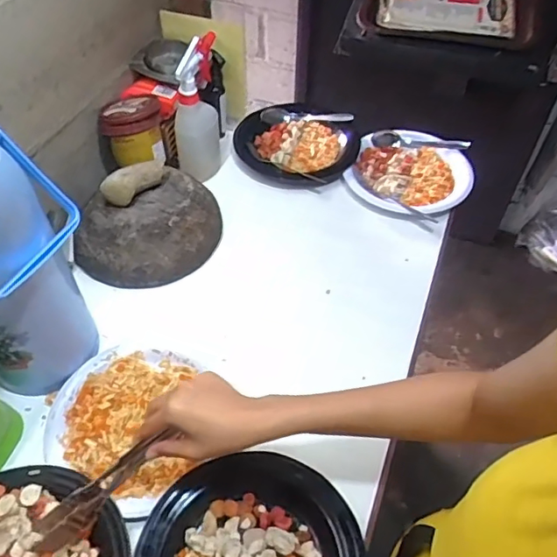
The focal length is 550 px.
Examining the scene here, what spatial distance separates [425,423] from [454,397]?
35 millimetres

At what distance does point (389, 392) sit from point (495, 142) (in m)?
1.36

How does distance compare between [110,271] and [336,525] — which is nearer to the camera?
[336,525]

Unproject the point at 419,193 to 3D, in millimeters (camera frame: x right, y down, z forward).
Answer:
(234, -140, 910)

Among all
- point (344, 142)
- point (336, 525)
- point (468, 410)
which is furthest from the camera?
point (344, 142)

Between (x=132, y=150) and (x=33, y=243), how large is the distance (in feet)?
1.13

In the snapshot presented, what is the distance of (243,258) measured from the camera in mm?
896

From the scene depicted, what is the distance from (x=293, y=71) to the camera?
2.00 metres

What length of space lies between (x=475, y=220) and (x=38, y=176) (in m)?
1.65

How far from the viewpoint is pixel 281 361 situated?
2.797 feet

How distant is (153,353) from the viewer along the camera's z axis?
28.13 inches

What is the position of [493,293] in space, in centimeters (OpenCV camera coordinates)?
(69.5, 5.0, 177.0)

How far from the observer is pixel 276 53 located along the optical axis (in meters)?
1.93

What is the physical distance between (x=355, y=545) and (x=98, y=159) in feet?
2.24

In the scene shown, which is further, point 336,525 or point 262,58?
point 262,58

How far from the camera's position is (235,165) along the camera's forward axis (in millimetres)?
959

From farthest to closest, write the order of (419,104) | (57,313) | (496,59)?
1. (419,104)
2. (496,59)
3. (57,313)

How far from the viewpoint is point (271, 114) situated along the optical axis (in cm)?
104.0

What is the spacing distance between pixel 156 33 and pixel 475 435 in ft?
2.62

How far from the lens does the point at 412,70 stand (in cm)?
135.2

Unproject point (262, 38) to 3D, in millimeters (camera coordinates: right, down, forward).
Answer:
(-57, -845, 1933)

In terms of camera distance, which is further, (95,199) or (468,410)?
(95,199)

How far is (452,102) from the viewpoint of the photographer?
149.0 cm
